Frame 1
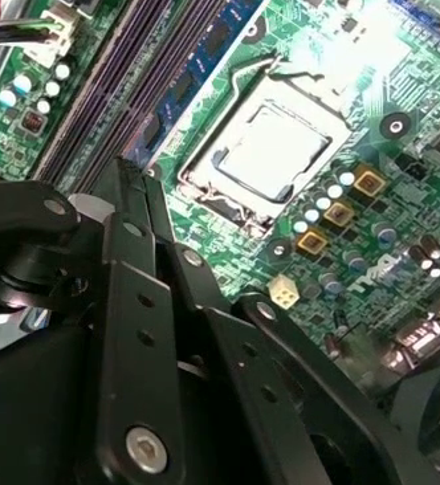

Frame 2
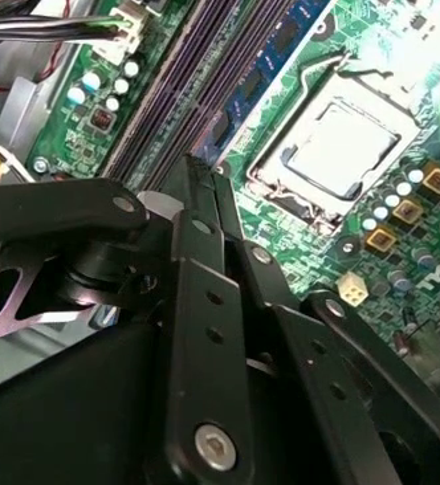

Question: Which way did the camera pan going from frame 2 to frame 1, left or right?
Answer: right

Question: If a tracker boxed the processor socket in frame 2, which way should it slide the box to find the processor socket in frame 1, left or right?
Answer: left

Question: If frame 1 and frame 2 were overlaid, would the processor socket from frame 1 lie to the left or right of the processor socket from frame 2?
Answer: left

